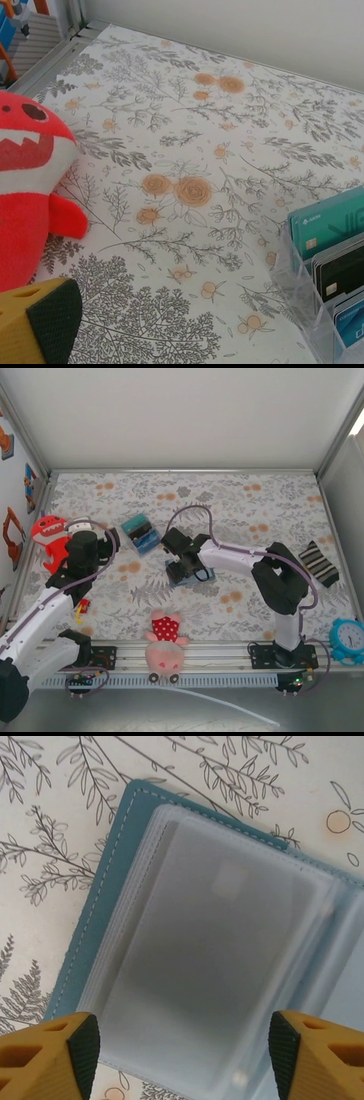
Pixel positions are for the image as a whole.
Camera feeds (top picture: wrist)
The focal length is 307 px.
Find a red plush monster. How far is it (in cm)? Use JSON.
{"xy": [14, 194], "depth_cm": 22.8}
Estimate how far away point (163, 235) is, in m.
0.297
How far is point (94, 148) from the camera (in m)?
0.346
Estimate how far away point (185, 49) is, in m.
0.494
